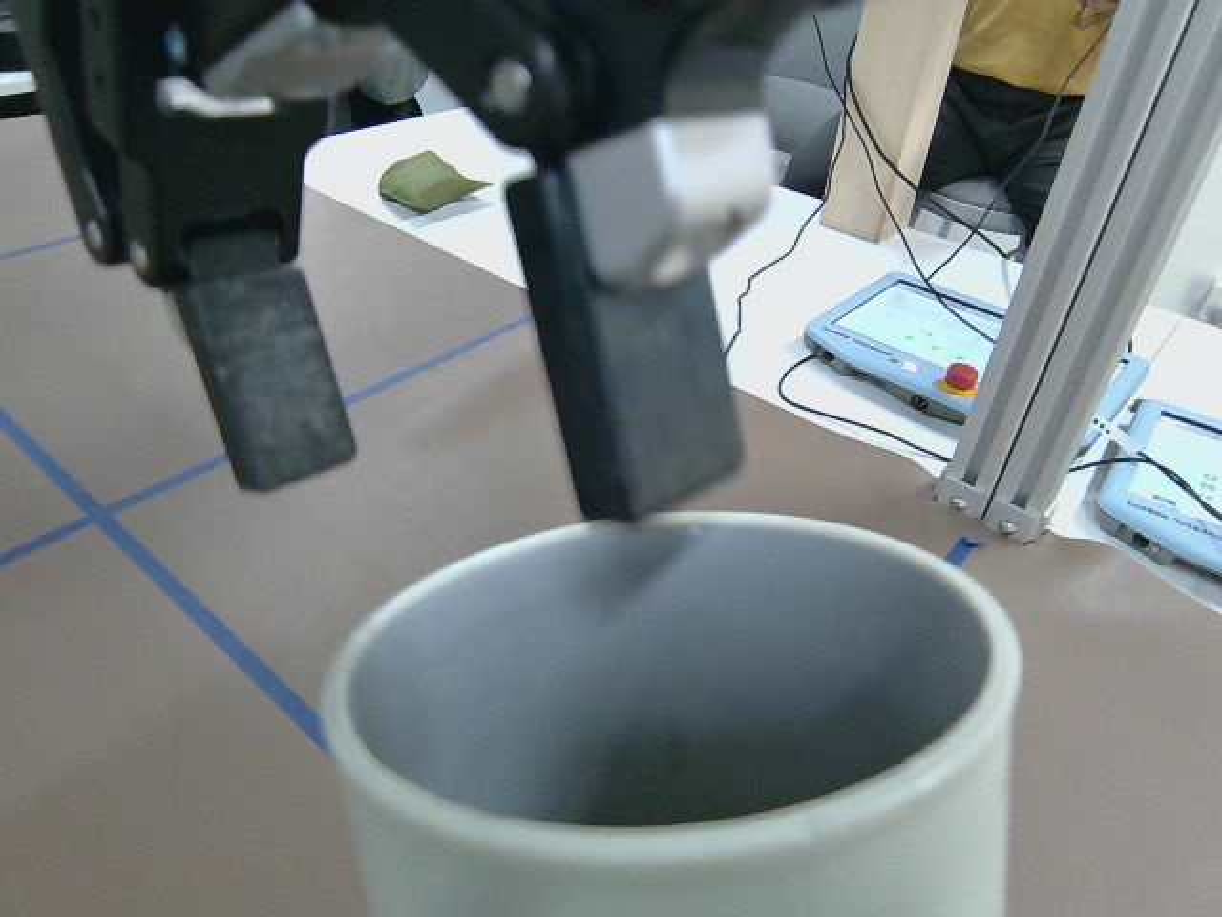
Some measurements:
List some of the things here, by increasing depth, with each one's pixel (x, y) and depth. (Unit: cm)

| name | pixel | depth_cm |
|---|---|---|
| white cup | [678, 715] | 15.5 |
| aluminum profile post | [1148, 132] | 41.9 |
| wooden post | [905, 48] | 108.5 |
| green cloth | [424, 182] | 119.7 |

